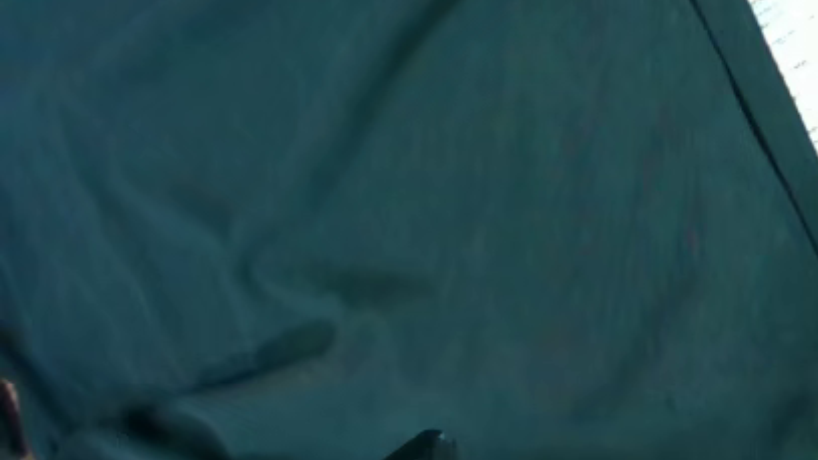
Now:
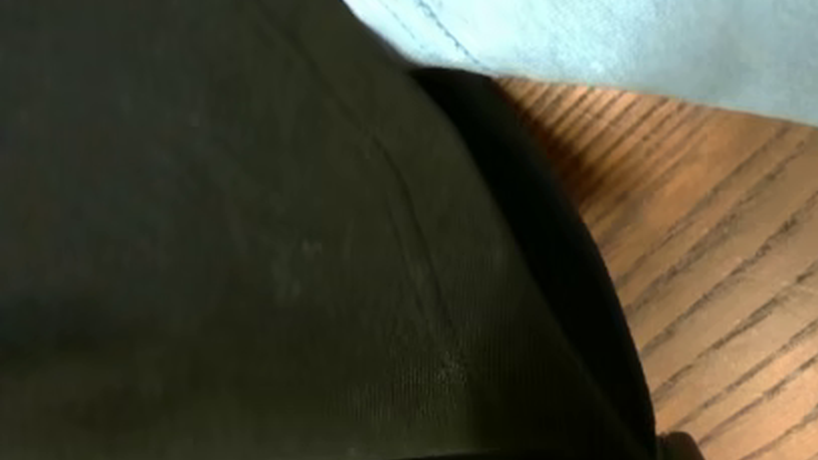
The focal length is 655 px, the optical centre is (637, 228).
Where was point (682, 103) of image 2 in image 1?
out of view
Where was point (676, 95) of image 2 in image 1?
out of view
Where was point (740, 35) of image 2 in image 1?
out of view
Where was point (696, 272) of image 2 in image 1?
out of view
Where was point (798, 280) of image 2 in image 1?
out of view
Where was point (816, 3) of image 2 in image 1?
out of view
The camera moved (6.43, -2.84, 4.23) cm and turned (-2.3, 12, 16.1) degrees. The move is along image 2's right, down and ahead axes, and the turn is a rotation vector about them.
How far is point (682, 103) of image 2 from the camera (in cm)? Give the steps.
Match in image 1: out of view, so can't triangulate
Estimated depth ≈ 13.8 cm
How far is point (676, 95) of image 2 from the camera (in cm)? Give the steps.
Match in image 1: out of view, so can't triangulate
Estimated depth ≈ 13.2 cm
